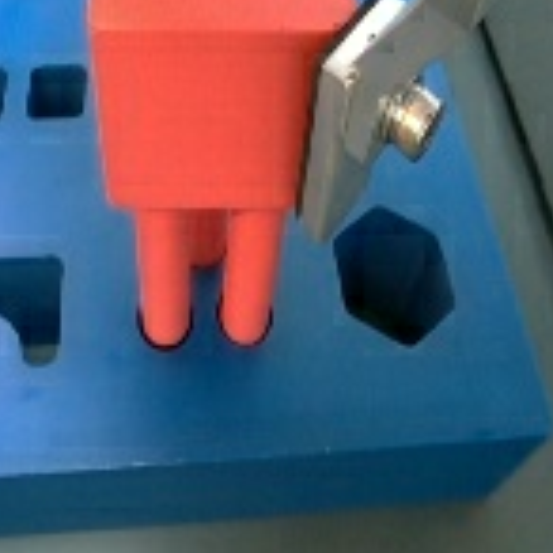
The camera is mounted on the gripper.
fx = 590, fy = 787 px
is the spot at pixel (316, 437) further away than 10 centimetres from cam
Yes.

From the camera, how far is the spot at pixel (501, 448)? Roughly is fine. Say it as you would aloud.
Twenty centimetres.

I want to know how far the spot at pixel (58, 509) is from the camera. Roughly is fine. Say it as you would aloud.
Nineteen centimetres.

How far apart, point to point, are the spot at pixel (316, 437) and the spot at pixel (501, 448)? Roughly is fine. Say it as you would aloud.
Six centimetres.

Measure how far the spot at pixel (149, 327) and the spot at pixel (437, 338) are from each other. Roughly is fine. Say it as you would aloud.
Ten centimetres.

How far are the spot at pixel (58, 509) and the spot at pixel (240, 39) from each other? Roughly is fine. Say it as you would aloud.
Fourteen centimetres.

